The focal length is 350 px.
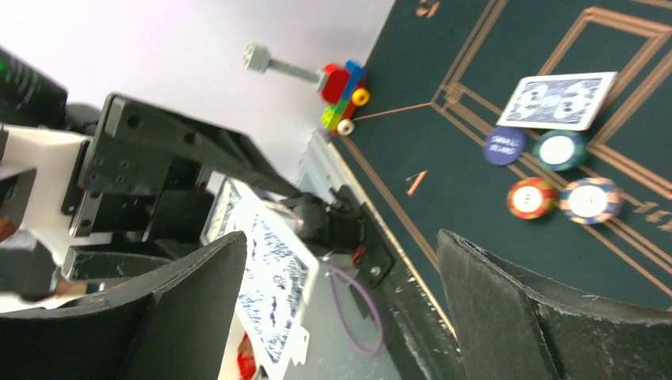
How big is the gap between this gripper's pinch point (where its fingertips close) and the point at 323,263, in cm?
52.4

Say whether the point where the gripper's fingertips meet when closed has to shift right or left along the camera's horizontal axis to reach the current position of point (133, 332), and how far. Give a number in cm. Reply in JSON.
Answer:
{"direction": "left", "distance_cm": 4.0}

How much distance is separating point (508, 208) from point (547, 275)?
79 mm

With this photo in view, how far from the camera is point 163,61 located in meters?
0.58

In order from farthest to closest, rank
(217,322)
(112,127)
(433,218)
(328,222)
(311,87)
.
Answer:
(311,87) > (328,222) > (433,218) > (112,127) > (217,322)

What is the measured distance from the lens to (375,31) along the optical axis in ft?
2.10

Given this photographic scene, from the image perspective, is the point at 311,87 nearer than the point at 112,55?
No

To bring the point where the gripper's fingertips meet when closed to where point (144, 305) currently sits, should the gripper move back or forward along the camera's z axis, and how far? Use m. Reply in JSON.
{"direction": "back", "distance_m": 0.075}

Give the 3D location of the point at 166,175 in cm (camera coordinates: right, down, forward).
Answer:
(-12.2, -1.3, 23.7)

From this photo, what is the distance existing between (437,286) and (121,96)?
15.55 inches

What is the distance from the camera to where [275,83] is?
2.217ft

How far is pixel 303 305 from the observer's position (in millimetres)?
145

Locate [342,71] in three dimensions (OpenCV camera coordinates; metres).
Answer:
(0.001, -0.213, 0.594)

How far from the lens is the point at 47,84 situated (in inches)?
9.08

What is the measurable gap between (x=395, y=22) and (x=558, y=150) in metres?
0.39

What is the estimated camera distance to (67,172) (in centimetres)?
20.2

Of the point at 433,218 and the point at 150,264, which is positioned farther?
the point at 433,218

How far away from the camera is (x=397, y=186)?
534 millimetres

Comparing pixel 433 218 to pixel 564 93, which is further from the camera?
pixel 433 218

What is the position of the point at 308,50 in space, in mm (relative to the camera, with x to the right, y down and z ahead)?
(-64, -277, 656)

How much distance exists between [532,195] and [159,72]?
604mm

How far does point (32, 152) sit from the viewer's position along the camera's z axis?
0.605ft

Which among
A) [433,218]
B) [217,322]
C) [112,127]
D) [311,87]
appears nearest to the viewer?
[217,322]

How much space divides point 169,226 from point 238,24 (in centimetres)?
46.0

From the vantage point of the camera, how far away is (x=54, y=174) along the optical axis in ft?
0.65

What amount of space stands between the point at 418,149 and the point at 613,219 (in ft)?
0.85

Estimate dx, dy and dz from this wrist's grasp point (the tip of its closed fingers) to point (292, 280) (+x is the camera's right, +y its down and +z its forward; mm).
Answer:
(-20, 12, 5)
